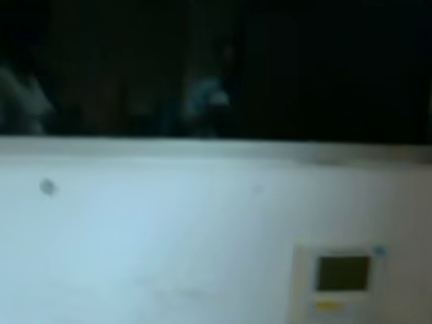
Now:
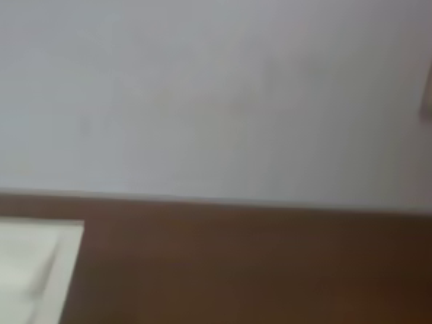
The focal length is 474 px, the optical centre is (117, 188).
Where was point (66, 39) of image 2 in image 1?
out of view
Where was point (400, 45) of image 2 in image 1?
[263, 276]
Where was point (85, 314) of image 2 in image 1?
out of view
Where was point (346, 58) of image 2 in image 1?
[221, 287]
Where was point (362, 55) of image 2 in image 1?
[234, 285]
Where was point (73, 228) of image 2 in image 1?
out of view
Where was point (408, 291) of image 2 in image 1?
out of view
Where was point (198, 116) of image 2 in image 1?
out of view
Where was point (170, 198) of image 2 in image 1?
out of view
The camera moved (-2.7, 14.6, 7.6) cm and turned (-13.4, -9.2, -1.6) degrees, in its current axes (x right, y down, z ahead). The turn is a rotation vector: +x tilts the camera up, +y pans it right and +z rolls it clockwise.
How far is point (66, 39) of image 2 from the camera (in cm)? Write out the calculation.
Match in image 1: out of view, so can't triangulate
Estimated depth ≈ 57.2 cm
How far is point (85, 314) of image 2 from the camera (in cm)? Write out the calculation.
Match in image 1: out of view, so can't triangulate
Estimated depth ≈ 41.5 cm
